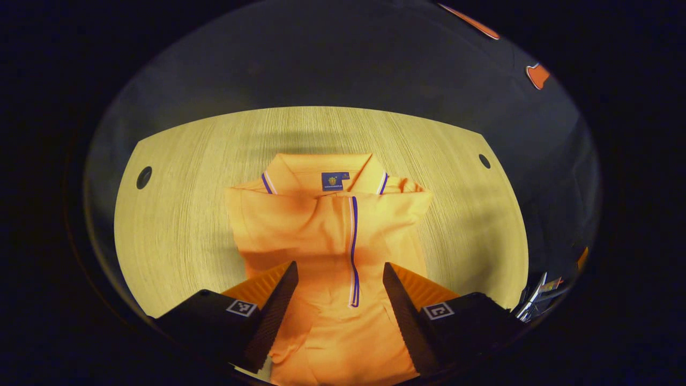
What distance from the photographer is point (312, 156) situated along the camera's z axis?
25.2 centimetres

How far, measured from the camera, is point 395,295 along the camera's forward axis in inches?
4.07

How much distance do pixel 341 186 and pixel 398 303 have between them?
184 mm

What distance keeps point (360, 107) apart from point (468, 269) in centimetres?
43.9

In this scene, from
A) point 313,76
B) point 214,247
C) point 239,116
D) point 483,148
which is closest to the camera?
point 214,247

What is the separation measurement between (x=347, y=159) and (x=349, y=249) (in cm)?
15.1

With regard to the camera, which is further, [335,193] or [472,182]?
[472,182]

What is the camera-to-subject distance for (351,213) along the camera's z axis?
22.2cm

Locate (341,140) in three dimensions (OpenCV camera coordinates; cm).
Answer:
(-0.5, -11.5, 28.9)

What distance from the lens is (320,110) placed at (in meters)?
0.318

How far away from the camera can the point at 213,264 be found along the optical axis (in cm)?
16.5

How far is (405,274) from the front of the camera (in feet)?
0.391

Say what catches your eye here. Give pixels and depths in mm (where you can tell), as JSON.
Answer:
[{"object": "wooden table", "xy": [181, 224]}, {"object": "orange polo shirt", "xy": [327, 224], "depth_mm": 214}]

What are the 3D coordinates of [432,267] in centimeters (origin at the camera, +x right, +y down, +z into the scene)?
(13.5, 12.2, 21.7)

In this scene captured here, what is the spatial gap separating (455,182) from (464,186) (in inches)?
1.09

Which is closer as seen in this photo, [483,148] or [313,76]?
[313,76]

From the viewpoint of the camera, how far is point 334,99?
30.5 cm

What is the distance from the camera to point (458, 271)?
0.221 meters
